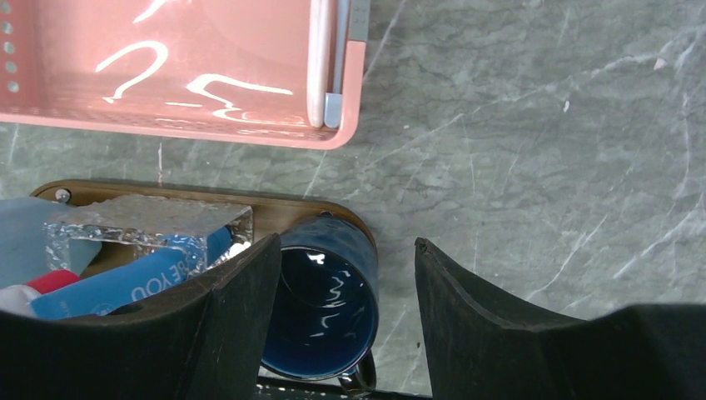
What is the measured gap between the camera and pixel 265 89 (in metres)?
0.298

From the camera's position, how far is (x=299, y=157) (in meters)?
0.310

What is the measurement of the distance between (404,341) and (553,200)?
7.21 inches

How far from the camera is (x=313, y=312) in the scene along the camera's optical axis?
0.283 m

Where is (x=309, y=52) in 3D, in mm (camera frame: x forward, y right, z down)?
(284, -40, -114)

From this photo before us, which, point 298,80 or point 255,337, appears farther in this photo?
point 298,80

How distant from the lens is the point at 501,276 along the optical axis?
0.321m

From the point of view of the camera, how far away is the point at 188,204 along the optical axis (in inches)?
10.86

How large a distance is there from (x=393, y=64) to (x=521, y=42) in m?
0.102

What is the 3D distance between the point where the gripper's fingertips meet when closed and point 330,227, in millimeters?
104

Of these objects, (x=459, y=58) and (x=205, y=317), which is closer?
(x=205, y=317)

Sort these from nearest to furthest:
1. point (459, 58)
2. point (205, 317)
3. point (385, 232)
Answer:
point (205, 317) → point (459, 58) → point (385, 232)

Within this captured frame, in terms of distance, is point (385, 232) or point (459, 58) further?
point (385, 232)

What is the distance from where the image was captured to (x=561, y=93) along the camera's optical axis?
0.288m

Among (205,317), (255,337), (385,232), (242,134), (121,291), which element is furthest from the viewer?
(385,232)

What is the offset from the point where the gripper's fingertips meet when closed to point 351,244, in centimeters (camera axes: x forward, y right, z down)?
(8.4, 0.1, 1.1)

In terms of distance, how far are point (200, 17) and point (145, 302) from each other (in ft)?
0.921

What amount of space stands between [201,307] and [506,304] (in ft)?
0.219

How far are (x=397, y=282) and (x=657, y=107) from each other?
0.841 feet

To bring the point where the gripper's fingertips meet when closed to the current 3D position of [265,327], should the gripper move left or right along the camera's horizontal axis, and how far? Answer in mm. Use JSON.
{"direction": "left", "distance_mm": 27}

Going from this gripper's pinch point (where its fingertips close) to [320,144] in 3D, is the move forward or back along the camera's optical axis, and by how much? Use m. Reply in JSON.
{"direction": "forward", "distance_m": 0.074}

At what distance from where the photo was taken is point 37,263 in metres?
0.235

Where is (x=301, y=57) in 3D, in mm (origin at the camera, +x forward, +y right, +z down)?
(291, -47, -113)

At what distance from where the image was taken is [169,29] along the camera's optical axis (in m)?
0.293

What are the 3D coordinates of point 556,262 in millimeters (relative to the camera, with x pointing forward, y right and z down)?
(316, 173, 57)

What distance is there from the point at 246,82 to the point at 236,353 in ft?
0.824

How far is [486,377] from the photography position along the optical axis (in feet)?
0.206
